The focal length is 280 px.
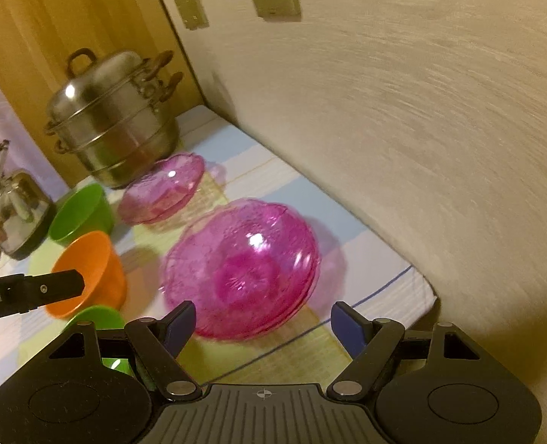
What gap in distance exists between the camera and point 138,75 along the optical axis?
46.5cm

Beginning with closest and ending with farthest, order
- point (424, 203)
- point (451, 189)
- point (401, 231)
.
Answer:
point (451, 189), point (424, 203), point (401, 231)

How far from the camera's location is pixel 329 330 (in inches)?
10.78

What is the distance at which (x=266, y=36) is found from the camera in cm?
29.5

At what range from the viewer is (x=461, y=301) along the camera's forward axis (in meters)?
0.234

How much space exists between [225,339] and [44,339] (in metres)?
0.396

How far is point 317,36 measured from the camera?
0.730ft

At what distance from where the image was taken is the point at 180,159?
0.522 m

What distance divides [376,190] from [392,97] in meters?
0.119

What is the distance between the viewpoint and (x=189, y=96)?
765 mm

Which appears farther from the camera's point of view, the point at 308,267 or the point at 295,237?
the point at 295,237

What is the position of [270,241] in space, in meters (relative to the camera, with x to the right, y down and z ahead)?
(-0.004, 0.024, 0.343)

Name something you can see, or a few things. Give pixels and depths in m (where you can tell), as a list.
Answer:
- steel kettle [12, 211]
- orange bowl [92, 272]: 0.388 m
- steel steamer pot [117, 126]: 0.478 m

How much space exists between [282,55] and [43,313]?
610 millimetres

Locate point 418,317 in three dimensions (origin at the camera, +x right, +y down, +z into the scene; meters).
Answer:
(0.152, 0.098, 0.256)

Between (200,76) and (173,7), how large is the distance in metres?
0.219

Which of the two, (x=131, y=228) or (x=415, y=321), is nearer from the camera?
(x=415, y=321)

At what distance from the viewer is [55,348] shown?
5.9 cm
